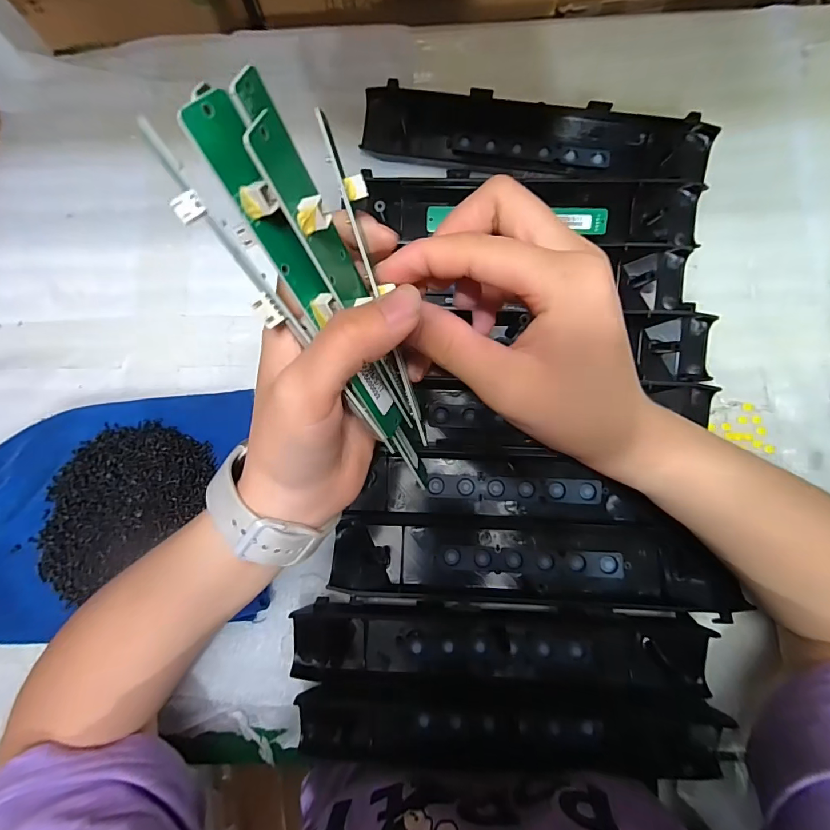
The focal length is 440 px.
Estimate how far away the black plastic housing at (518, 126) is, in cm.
35.2
